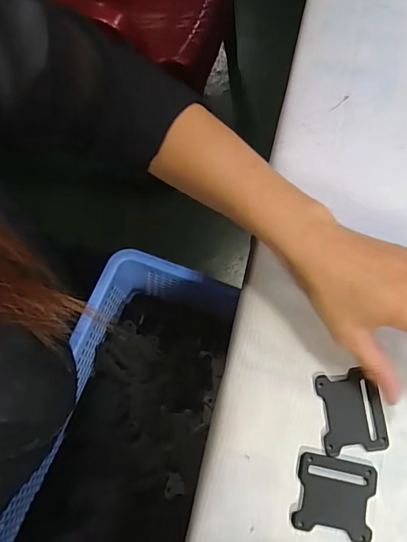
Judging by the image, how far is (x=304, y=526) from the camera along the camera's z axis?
11.12 inches

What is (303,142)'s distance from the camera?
1.157 ft

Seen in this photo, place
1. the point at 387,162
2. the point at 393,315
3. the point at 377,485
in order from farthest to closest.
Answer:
the point at 387,162
the point at 377,485
the point at 393,315

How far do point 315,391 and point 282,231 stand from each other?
0.393ft

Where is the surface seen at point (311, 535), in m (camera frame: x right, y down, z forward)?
(0.073, 0.164, 0.282)

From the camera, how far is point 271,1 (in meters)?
1.12

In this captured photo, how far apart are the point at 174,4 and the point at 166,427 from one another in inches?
35.15

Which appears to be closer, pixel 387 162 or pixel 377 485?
pixel 377 485

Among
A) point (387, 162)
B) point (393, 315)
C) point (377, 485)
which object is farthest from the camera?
point (387, 162)

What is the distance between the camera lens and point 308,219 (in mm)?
269

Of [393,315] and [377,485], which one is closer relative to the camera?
[393,315]

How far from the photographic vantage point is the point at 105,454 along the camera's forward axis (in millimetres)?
418

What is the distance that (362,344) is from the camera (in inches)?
10.52

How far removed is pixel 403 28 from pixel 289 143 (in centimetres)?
18.1

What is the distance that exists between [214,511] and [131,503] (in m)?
0.14

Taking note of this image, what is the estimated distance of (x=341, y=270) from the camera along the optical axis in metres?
0.25

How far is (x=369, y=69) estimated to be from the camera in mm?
363

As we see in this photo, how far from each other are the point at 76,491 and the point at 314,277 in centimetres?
29.5

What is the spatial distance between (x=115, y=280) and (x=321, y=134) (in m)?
0.24

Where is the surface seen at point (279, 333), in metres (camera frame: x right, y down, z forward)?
(0.061, 0.044, 0.318)

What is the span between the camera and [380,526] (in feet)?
0.91

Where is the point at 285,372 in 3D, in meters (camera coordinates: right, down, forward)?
(0.063, 0.070, 0.309)
